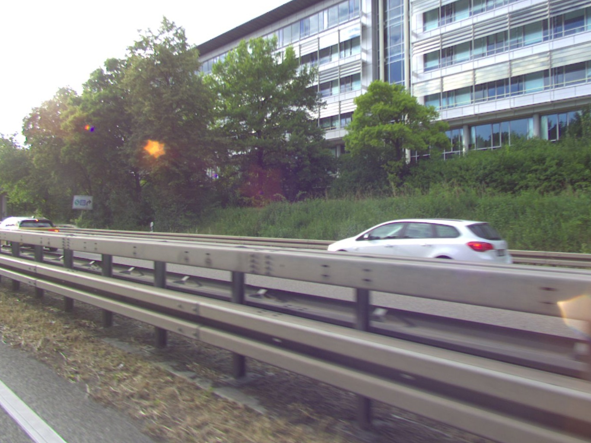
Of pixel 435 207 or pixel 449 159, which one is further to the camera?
pixel 449 159

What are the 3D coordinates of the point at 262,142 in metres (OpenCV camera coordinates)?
(-2.23, -5.30, 29.61)

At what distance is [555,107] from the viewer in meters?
29.3

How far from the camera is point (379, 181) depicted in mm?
26370

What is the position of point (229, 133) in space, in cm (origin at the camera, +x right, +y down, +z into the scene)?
(-496, -646, 3230)

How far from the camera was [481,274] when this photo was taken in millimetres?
8496

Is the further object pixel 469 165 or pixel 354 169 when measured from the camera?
pixel 354 169

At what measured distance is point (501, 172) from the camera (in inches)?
808

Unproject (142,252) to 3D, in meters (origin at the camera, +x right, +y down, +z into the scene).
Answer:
(-6.96, 1.39, 19.95)

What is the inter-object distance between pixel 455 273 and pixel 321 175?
23358 mm

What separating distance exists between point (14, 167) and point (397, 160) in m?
38.8

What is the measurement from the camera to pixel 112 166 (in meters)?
37.3

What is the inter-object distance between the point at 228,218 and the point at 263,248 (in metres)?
6.58

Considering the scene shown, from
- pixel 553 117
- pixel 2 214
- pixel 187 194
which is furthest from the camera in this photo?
pixel 2 214

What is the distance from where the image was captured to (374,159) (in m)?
32.7

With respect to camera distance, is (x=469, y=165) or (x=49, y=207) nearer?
(x=469, y=165)

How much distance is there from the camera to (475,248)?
28.2 ft

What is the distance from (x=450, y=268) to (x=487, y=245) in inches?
35.1

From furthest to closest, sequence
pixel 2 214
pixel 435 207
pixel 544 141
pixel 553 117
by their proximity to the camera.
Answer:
pixel 2 214
pixel 553 117
pixel 544 141
pixel 435 207

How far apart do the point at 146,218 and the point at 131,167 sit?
5179 millimetres

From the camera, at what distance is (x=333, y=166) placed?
33.5 meters

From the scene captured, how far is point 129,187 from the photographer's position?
33.4 meters

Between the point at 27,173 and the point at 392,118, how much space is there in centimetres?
3363
